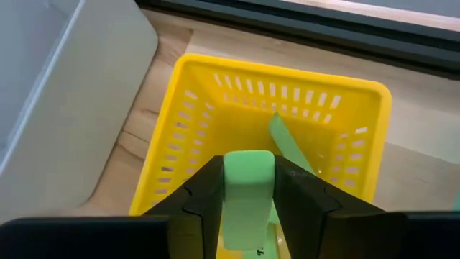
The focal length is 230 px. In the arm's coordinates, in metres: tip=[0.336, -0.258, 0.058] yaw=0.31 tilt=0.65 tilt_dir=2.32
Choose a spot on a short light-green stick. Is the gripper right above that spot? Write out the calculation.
Short light-green stick: at (248, 180)
Where the gripper would land: (251, 167)
Offset right in the picture ≈ 0.002 m
Offset up in the picture ≈ -0.007 m
Picture right, in the arm's axes = (cos(yaw), sin(yaw)) = (cos(0.31), sin(0.31)) = (0.952, 0.305)
Picture up, in the arm's axes = (-sin(yaw), cos(yaw)) = (-0.305, 0.952)
Move = offset right × picture right + offset up × picture up = 0.002 × (0.952, 0.305) + (-0.007) × (-0.305, 0.952) = (0.004, -0.006) m
New position = tip + move = (0.336, -0.258) + (0.004, -0.006) = (0.340, -0.264) m
Distance to move = √(0.004² + (-0.006)²) = 0.007 m
Lined up (within 0.02 m)? 0.007 < 0.02, so yes
